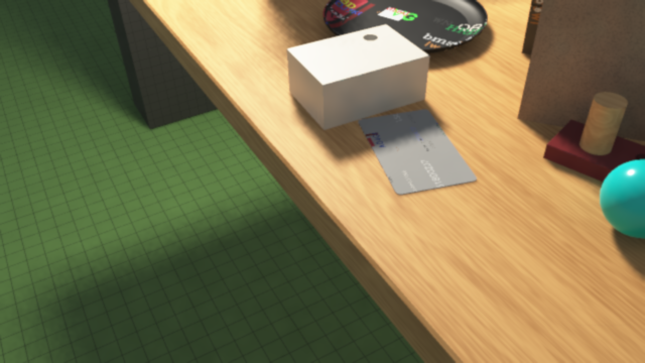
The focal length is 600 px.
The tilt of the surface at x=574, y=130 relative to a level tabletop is 0 deg.
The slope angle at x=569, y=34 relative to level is 90 deg.
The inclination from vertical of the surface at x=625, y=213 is 7 deg.
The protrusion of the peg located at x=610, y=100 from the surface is 3.4 cm.
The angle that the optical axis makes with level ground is 39 deg.
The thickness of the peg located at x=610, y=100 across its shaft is 1.9 cm.
